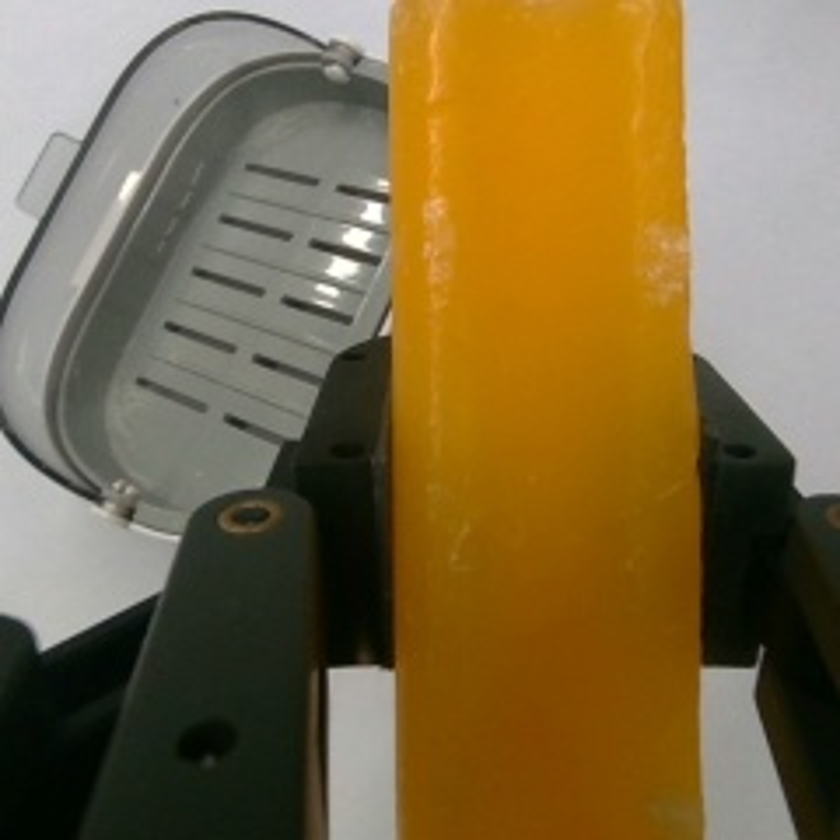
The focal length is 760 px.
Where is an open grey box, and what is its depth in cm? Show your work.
Pixel: (194, 299)
Opposite edges: (42, 467), (351, 51)
Size in pixels = √((351 - 42)² + (467 - 51)²) = 518 px
Actual size ≈ 12.6 cm
Distance from the camera = focal length × actual size / size in pixels = 760 × 12.6 / 518 = 18.5 cm
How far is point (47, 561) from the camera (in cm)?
22.0
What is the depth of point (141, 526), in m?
0.171
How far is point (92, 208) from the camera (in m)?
0.182
